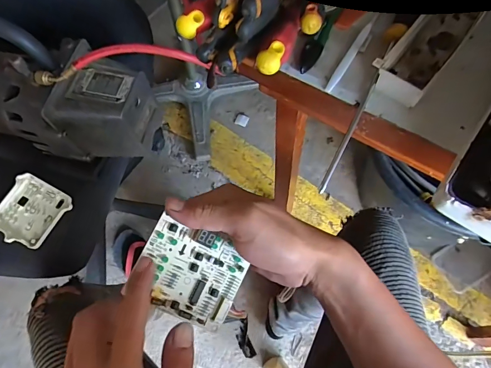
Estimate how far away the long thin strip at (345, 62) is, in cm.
40.0
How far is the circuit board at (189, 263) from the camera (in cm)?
29.4
